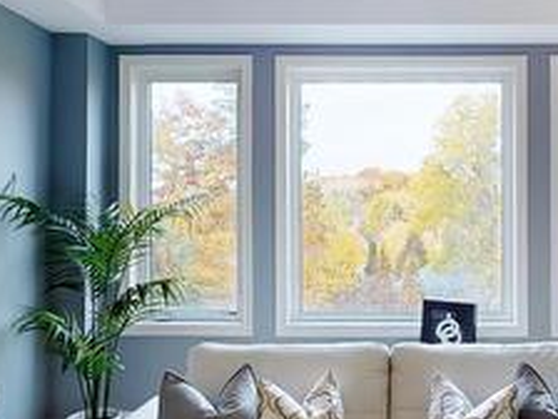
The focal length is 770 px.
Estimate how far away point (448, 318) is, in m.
3.648
